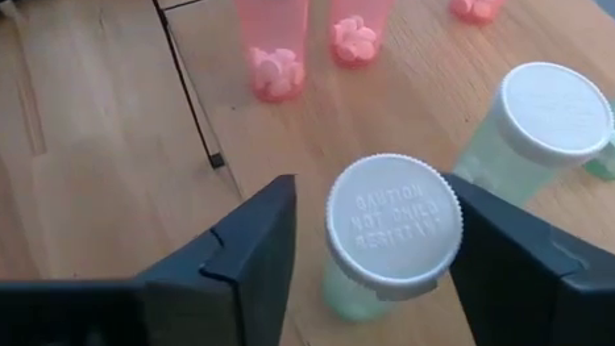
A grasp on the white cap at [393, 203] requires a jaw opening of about 2.6 centimeters.
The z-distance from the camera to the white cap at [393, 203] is 8.2 centimeters.
